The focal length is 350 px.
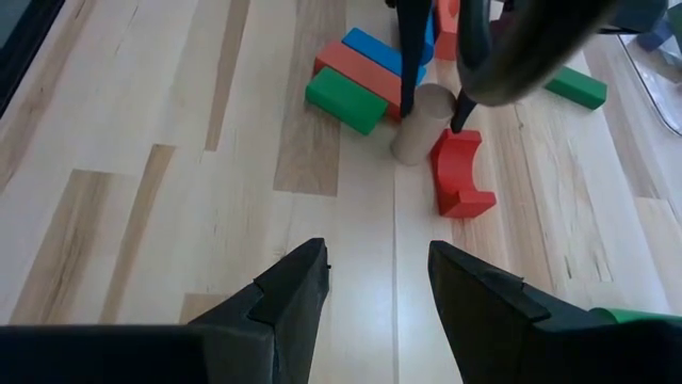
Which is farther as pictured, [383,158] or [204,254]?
[383,158]

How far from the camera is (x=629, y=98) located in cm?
35.4

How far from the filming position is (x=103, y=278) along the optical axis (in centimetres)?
20.2

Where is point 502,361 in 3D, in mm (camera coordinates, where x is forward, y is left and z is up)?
(64, -29, -31)

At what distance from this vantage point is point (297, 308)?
0.250 feet

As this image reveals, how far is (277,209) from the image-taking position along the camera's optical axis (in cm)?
23.9

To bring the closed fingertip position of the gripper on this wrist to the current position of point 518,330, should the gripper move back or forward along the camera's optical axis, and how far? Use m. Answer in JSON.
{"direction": "back", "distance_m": 0.051}

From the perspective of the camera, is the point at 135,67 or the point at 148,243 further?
the point at 135,67

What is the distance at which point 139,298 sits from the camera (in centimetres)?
20.1

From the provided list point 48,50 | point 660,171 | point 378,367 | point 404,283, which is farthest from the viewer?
point 660,171

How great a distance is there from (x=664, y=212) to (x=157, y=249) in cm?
40.7

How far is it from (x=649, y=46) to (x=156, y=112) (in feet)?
1.690

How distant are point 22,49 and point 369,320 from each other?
31.5 cm

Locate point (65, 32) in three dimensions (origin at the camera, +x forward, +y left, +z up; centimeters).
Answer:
(26.5, 21.9, 12.5)

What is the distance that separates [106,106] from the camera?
24.7 centimetres

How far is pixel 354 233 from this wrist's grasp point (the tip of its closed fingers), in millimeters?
133

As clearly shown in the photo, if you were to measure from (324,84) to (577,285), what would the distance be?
9.67 inches

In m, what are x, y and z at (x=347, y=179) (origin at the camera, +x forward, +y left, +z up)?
(0.258, -0.001, 0.010)

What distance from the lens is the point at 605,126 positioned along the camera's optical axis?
33.1 cm

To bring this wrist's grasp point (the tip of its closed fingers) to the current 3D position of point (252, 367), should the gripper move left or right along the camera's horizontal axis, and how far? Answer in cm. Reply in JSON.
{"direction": "left", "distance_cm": 2.5}

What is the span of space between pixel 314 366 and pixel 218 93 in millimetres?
208

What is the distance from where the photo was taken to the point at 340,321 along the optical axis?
8.52 inches

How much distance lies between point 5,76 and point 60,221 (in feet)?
0.398

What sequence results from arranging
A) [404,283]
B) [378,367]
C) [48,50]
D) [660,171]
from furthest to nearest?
[660,171], [48,50], [404,283], [378,367]

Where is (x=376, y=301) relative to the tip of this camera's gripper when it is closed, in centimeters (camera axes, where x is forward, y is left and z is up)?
(11.7, -0.9, -5.2)

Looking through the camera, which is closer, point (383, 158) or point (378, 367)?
point (378, 367)

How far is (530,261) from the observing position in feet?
0.845
